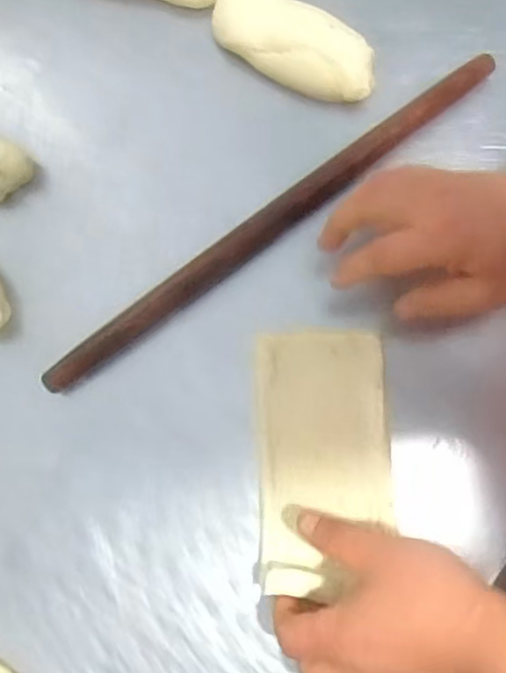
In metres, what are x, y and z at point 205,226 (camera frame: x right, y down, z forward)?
(-0.037, -0.088, 0.537)

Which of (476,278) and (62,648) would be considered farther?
(62,648)

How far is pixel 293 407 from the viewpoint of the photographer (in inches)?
18.68

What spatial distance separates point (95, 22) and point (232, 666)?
1.574ft

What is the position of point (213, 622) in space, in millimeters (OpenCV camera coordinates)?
(-25, 190, 469)

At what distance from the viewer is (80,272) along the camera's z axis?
20.64 inches

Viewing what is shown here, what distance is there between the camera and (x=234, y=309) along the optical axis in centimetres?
51.3

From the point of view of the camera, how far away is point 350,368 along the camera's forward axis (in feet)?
1.559

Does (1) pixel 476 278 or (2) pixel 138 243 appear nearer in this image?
(1) pixel 476 278

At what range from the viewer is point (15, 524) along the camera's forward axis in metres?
0.481

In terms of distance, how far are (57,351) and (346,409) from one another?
21.4 centimetres

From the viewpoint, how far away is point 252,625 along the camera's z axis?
1.533 feet

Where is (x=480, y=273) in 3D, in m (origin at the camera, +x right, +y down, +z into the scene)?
(0.132, -0.037, 0.384)

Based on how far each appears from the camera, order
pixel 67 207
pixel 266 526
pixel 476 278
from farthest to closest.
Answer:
1. pixel 67 207
2. pixel 266 526
3. pixel 476 278

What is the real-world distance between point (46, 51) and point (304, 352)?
0.308 m

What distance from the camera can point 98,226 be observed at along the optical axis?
52.7cm

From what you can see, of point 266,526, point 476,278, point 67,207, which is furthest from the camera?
point 67,207

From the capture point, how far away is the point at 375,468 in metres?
0.465

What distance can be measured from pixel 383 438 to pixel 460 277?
0.132 meters

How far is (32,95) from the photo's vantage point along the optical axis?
52.6cm

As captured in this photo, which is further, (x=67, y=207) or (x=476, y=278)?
(x=67, y=207)

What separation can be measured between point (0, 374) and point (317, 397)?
0.750 feet

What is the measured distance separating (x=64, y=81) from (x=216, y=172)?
135 millimetres
